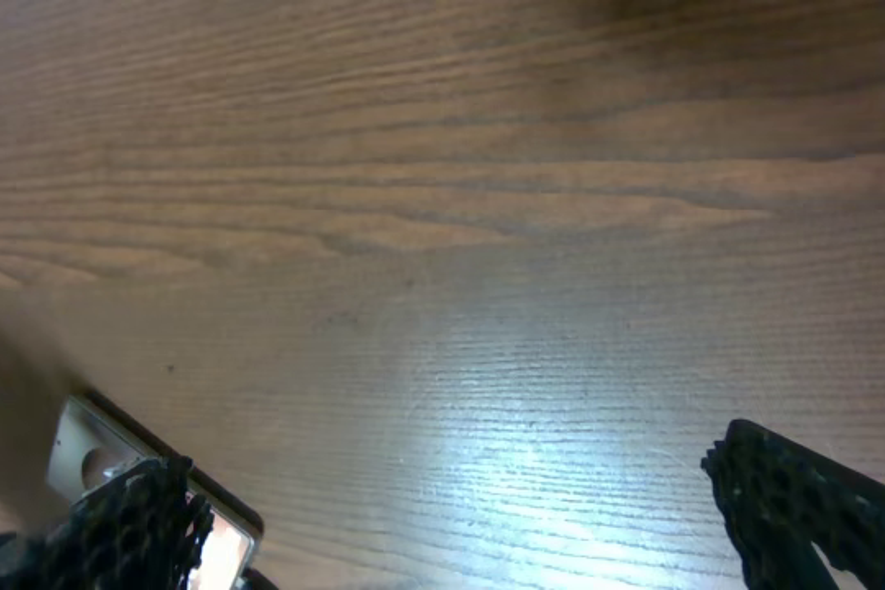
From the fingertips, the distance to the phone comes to 33 cm.
